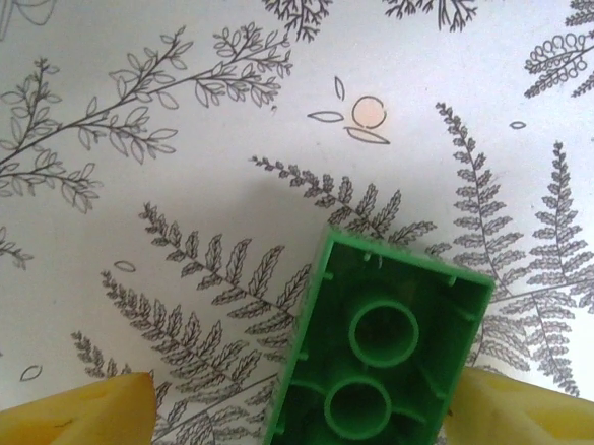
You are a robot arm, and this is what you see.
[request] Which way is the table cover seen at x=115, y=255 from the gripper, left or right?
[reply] left
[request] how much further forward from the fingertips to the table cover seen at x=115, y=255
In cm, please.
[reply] approx. 1.6 cm
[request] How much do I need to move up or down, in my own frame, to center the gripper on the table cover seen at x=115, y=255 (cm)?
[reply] up by 2.7 cm
